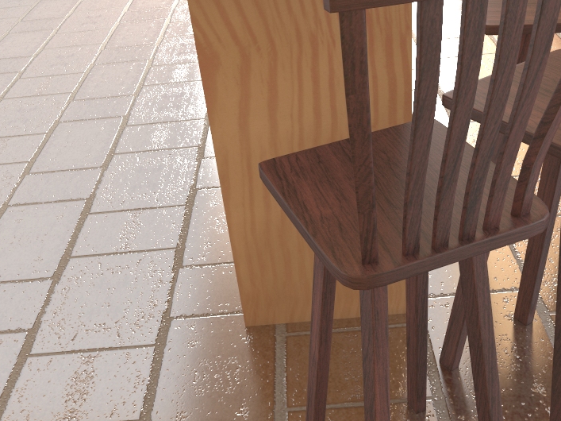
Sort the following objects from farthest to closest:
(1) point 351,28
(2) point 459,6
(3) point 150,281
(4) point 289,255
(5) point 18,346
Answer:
(2) point 459,6 > (3) point 150,281 > (5) point 18,346 > (4) point 289,255 > (1) point 351,28

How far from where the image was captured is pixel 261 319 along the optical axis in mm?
2240

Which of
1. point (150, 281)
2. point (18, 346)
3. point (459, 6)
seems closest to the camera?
point (18, 346)

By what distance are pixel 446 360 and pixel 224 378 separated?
0.65 m

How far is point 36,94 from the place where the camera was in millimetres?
4124

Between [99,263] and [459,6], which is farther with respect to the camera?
[459,6]

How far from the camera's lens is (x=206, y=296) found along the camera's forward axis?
2403mm

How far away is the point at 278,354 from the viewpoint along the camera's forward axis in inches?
84.0

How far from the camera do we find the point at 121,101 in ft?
12.8

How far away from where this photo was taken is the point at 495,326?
2.13 meters

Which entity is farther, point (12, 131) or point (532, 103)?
point (12, 131)

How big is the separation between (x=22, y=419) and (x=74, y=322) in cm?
40

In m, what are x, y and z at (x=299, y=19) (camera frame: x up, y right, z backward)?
(0.46, 0.05, -1.71)

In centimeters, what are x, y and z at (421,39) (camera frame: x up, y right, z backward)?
(20, 17, -82)

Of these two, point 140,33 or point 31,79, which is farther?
point 140,33

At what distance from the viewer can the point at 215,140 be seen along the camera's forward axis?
1895mm

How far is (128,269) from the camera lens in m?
2.58

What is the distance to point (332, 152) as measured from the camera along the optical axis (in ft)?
4.54

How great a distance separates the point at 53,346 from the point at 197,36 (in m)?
1.14

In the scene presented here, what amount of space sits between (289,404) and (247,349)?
0.87 feet

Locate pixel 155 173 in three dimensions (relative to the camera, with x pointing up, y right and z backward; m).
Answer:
(0.17, -0.56, -3.17)

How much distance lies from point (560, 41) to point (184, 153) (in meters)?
2.28

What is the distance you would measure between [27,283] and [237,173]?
1.08m
